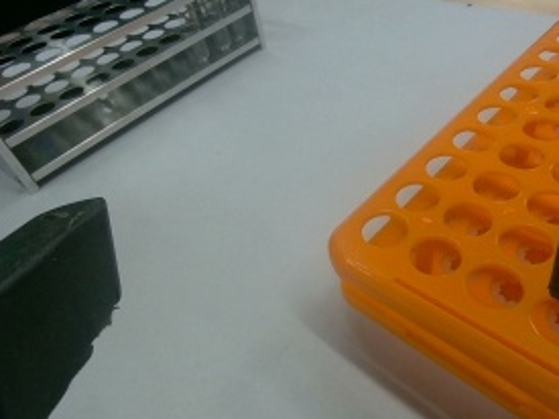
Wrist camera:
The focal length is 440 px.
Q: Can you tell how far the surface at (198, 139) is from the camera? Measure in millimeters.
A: 334
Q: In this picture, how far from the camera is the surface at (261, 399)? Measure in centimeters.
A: 18.1
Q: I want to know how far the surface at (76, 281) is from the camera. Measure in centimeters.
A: 7.4
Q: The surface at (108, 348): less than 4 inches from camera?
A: no
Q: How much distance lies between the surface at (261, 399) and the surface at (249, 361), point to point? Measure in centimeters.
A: 1.9
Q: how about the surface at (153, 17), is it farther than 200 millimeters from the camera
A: yes
